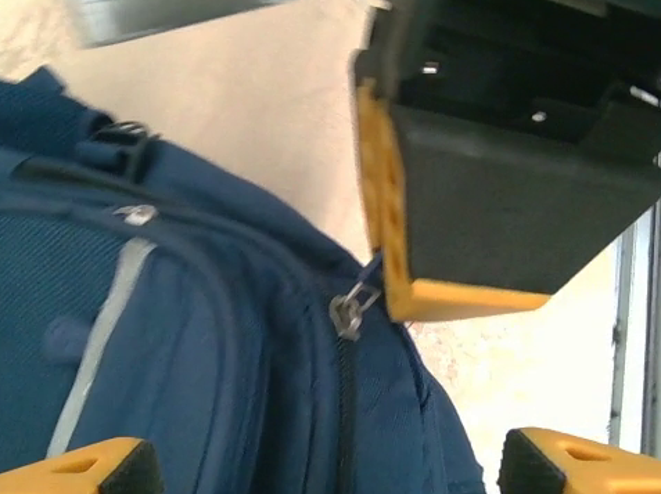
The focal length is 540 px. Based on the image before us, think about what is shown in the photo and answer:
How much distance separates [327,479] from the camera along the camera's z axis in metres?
0.14

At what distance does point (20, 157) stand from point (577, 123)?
0.23 metres

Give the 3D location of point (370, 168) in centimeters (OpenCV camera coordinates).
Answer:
(1.0, -2.0, 14.0)

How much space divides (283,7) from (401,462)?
31.5cm

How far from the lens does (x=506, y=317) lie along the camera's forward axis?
0.28 metres

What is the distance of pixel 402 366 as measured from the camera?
0.17 meters

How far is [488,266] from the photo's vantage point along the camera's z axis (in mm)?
118

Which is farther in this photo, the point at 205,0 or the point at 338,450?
the point at 338,450

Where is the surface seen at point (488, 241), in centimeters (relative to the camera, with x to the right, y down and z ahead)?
(3.3, -0.1, 11.4)

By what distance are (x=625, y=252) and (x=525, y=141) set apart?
0.23 meters

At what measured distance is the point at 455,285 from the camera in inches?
4.73

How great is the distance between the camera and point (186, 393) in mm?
142

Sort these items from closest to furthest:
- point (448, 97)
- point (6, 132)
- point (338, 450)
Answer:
point (448, 97)
point (338, 450)
point (6, 132)

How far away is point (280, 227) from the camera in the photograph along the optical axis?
215mm

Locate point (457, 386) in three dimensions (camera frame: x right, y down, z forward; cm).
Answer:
(6.3, 7.0, 26.8)

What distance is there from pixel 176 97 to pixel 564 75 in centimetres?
28.5

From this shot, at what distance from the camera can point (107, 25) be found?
87mm

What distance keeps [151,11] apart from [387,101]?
45 mm

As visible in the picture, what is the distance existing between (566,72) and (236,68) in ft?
0.93

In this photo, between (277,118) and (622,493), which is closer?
(622,493)

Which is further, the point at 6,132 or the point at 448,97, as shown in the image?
the point at 6,132

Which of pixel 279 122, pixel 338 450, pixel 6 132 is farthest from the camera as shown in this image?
pixel 279 122

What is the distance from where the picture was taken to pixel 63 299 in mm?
175
